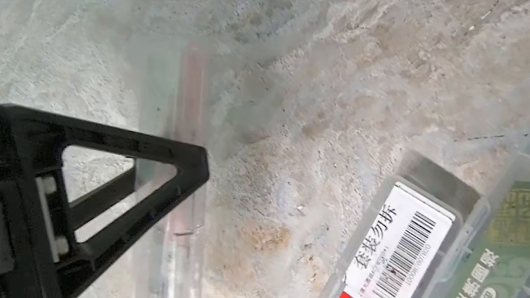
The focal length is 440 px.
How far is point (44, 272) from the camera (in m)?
0.14
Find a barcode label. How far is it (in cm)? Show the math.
Position in the image: (395, 253)
Edges: (351, 262), (412, 297)
Size in the image = √((412 - 351)² + (297 - 262)²) = 70 px
Real size ≈ 3.1 cm
Distance = focal length · real size / size in the image = 440 · 3.1 / 70 = 19.5 cm
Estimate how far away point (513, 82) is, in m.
0.20
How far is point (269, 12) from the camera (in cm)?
26.5
